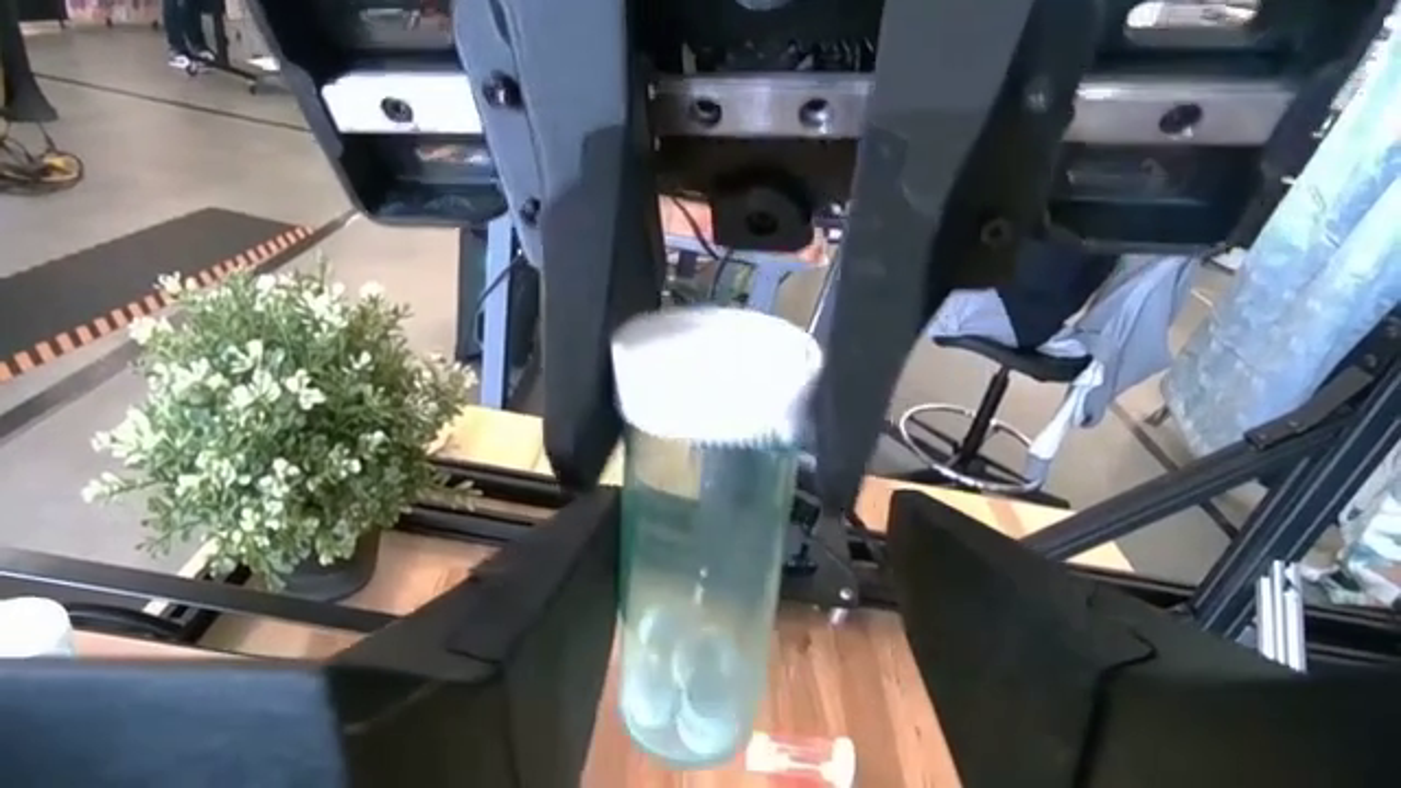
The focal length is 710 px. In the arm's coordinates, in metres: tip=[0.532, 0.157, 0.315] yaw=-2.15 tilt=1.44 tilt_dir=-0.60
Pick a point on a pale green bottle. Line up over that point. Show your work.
Pale green bottle: pixel (701, 546)
Where the gripper would land: (770, 523)
Gap right in the image ≈ -0.011 m
Gap up in the image ≈ -0.008 m
Image right, in the arm's axes = (cos(yaw), sin(yaw)) = (cos(-2.15), sin(-2.15)) = (-0.547, -0.837)
Image up, in the arm's axes = (-sin(yaw), cos(yaw)) = (0.837, -0.547)
Move = gap right × image right + gap up × image up = -0.011 × (-0.547, -0.837) + (-0.008) × (0.837, -0.547) = (-0.001, 0.014) m
Target = tip + move = (0.532, 0.157) + (-0.001, 0.014) = (0.531, 0.171) m
Distance to move = √((-0.001)² + 0.014²) = 0.014 m
Already lined up (within 0.02 m)? 0.014 < 0.02, so yes
